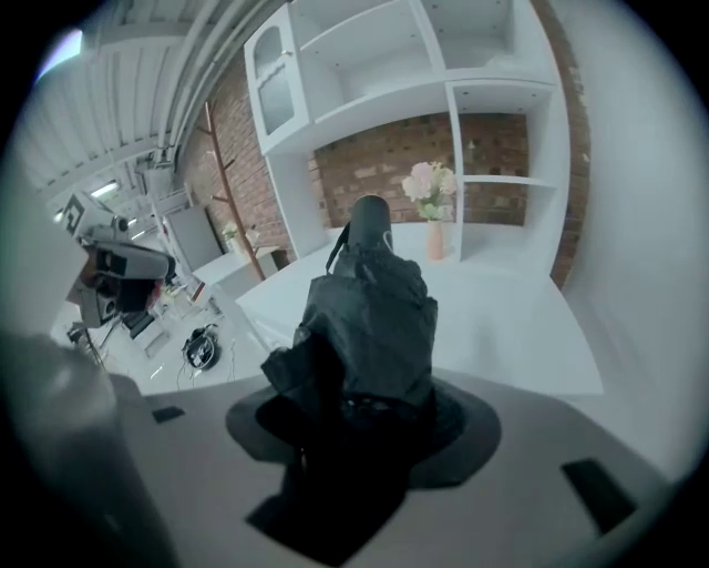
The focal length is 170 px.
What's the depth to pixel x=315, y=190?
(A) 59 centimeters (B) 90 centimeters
(B) 90 centimeters
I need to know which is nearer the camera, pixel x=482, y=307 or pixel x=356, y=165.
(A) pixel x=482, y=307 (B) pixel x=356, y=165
(A) pixel x=482, y=307
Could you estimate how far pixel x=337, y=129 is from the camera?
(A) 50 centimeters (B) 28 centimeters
(A) 50 centimeters
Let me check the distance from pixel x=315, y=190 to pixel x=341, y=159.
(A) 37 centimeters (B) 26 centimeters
(B) 26 centimeters
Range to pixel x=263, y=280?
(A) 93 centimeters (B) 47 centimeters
(A) 93 centimeters
